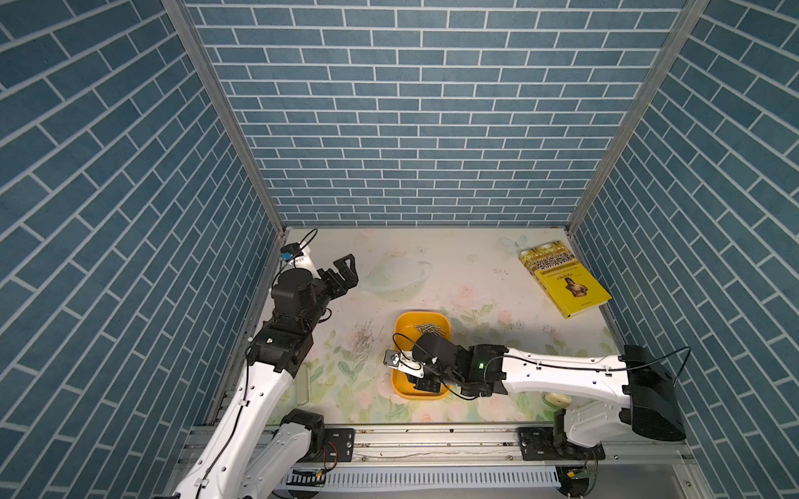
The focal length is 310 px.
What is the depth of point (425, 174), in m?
1.084
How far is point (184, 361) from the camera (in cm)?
75.1
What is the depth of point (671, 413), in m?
0.428
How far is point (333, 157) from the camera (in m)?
1.032
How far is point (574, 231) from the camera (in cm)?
127.2
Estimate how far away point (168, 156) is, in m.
0.700
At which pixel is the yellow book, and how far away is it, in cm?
(574, 291), 100.6 cm
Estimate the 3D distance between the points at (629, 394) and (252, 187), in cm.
116.7
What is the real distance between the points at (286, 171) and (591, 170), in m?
1.071
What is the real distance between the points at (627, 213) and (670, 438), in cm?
70.6
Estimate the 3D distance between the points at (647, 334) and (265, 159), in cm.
130.3
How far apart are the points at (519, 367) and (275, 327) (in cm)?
42.6
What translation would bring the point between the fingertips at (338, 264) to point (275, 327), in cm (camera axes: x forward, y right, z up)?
-18.9, -6.5, -10.4
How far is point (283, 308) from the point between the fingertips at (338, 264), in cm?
22.9
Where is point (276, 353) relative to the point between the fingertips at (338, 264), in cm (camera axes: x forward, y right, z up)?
-24.0, -4.0, -13.4
